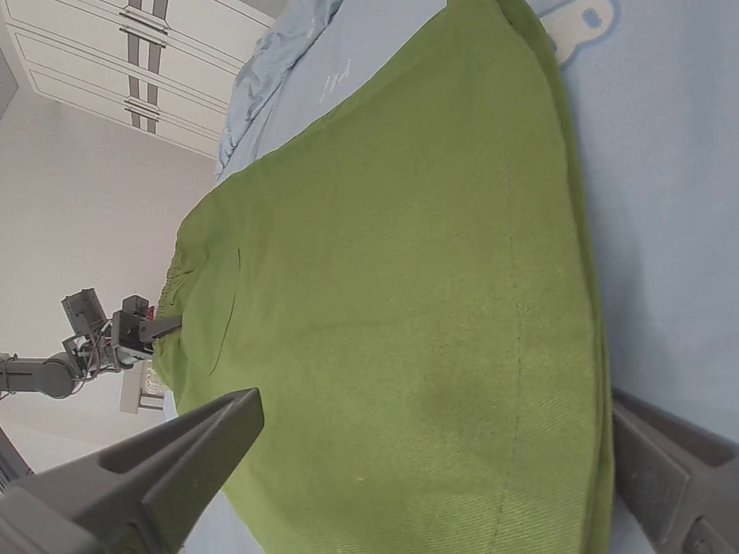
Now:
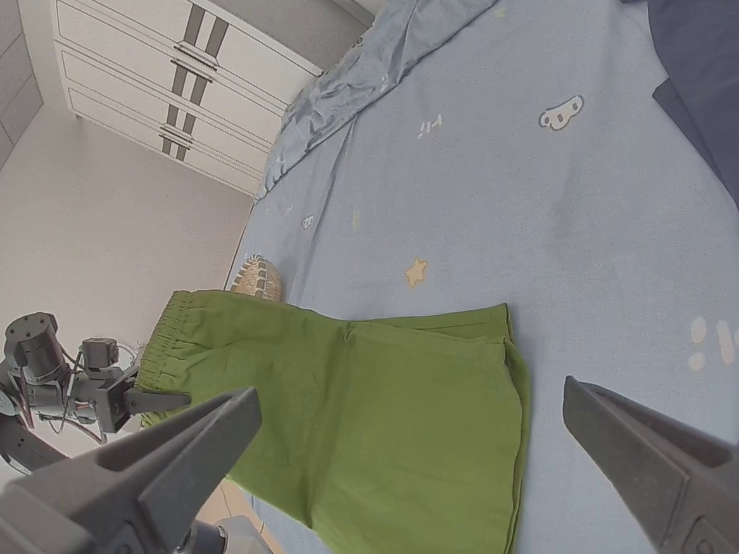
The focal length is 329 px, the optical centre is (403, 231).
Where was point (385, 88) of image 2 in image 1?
[314, 32]
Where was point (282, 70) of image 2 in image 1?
[234, 24]
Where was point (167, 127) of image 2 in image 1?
[132, 100]
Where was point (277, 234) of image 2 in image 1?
hidden
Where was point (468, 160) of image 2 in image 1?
hidden
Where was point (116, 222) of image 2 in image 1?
[98, 201]
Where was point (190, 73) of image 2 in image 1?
[142, 39]
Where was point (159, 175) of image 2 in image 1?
[132, 148]
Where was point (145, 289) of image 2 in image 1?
[133, 267]
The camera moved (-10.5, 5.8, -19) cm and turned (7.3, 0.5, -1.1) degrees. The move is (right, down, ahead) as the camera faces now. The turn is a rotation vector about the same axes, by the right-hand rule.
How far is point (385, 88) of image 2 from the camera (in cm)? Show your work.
Same point in image 1: (314, 32)
Lens distortion: too large to triangulate
Depth ~ 70.5 cm
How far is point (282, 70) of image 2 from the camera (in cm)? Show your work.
Same point in image 1: (234, 24)
Lens distortion: too large to triangulate
Depth ~ 139.1 cm
